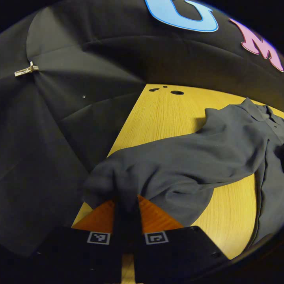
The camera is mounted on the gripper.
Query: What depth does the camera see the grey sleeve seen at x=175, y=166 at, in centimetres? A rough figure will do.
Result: 16 centimetres
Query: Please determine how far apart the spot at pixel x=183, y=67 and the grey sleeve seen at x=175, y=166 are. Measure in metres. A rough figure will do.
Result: 0.52 metres
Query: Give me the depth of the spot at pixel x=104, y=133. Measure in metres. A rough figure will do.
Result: 0.58 metres
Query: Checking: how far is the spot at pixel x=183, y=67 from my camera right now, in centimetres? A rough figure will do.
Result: 45 centimetres
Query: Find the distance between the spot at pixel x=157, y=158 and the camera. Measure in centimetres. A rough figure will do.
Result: 17 centimetres
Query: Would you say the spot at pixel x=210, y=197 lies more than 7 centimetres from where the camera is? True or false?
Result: True
